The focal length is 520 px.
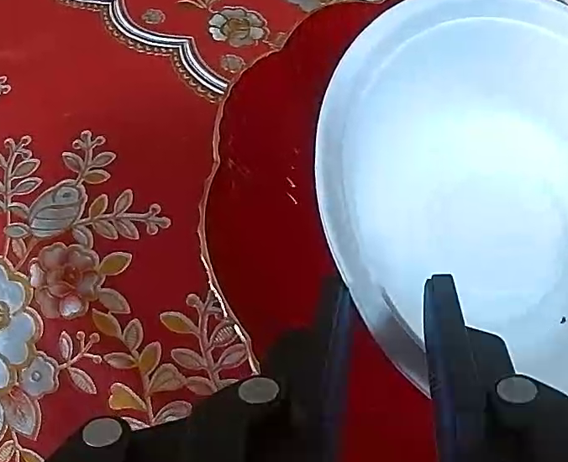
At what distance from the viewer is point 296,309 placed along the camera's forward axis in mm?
137

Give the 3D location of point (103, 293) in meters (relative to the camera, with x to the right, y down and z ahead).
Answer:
(-0.064, 0.023, 0.175)

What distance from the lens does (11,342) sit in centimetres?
16.3

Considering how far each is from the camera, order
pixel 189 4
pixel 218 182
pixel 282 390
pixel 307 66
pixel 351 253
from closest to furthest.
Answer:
pixel 282 390 < pixel 351 253 < pixel 218 182 < pixel 307 66 < pixel 189 4

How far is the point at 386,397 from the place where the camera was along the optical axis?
0.398 feet

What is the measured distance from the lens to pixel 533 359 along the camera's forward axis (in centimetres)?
14.8

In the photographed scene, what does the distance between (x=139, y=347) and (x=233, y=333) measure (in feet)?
0.106

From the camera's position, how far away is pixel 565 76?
166mm

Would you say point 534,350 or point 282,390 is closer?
point 282,390

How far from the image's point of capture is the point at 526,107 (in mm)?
172

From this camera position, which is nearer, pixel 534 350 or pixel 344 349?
pixel 344 349

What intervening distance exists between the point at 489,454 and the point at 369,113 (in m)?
0.104

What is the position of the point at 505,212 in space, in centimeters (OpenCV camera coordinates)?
(7.8, -0.5, 17.1)

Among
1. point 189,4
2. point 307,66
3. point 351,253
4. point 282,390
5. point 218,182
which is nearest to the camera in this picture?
point 282,390

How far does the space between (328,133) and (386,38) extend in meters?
0.039

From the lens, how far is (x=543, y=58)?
0.165m

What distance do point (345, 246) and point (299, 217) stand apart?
0.085 feet

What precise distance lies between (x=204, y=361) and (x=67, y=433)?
0.179 feet

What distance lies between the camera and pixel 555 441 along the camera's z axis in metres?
0.065

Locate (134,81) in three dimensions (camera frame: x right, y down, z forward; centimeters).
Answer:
(-6.9, -6.4, 21.9)

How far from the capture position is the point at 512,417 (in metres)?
0.072

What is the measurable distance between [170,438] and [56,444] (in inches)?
3.75

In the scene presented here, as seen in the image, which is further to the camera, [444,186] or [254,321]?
[444,186]
